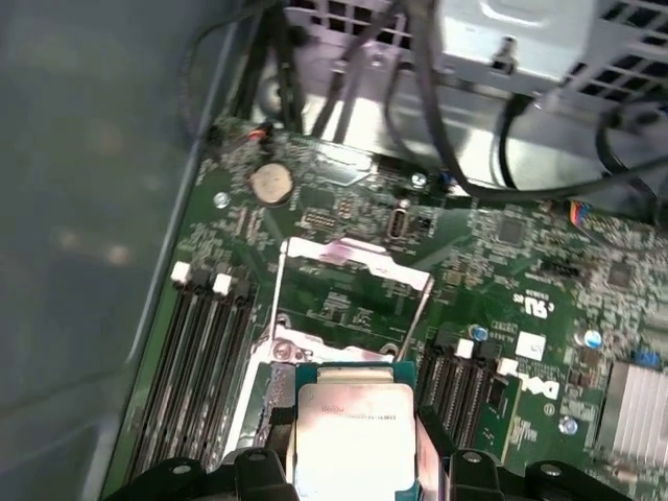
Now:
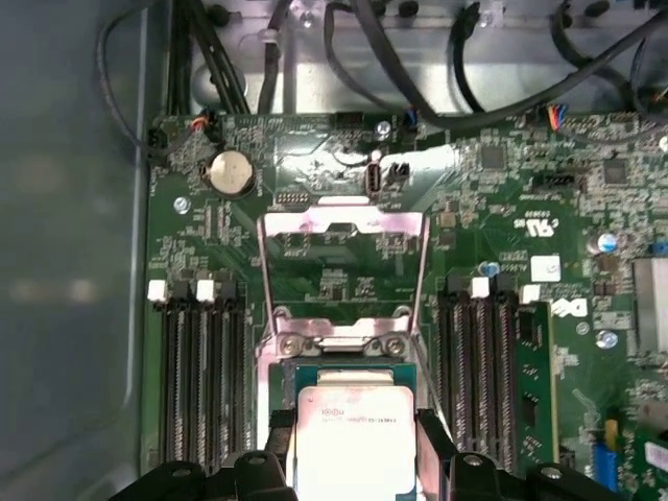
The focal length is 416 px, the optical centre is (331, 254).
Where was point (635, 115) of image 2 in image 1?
[652, 229]
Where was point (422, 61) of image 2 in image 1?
[471, 124]
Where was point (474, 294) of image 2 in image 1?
[458, 353]
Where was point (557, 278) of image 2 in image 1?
[539, 357]
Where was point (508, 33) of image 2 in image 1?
[559, 120]
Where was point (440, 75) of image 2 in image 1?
[485, 142]
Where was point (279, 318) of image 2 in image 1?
[279, 324]
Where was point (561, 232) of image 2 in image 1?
[553, 316]
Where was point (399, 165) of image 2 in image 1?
[422, 218]
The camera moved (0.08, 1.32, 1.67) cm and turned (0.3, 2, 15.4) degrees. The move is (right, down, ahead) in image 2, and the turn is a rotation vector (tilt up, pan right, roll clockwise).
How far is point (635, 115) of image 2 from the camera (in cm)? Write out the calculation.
Match in image 1: (652, 229)
Lens distortion: small
With the camera's turn undone = (652, 229) rotated by (-0.3, -2, -15.4) degrees = (612, 152)
Disparity in y = 152 - 115 = 37 px
Pixels from centre = 152 - 254 = -102 px
Depth = (focal length * move down - pixels from centre * move ahead) / disparity = (416 * 1.32 - (-102) * 1.67) / 37 = (549.12 - (-170.34)) / 37 = 719.46 / 37 = 19.4 cm
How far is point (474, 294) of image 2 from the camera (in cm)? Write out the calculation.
Match in image 1: (458, 353)
Lens distortion: small
With the camera's turn undone = (458, 353) rotated by (-0.3, -2, -15.4) degrees = (464, 319)
Disparity in y = 319 - 294 = 25 px
Pixels from centre = 319 - 254 = 65 px
Depth = (focal length * move down - pixels from centre * move ahead) / disparity = (416 * 1.32 - 65 * 1.67) / 25 = (549.12 - 108.55) / 25 = 440.57 / 25 = 17.6 cm
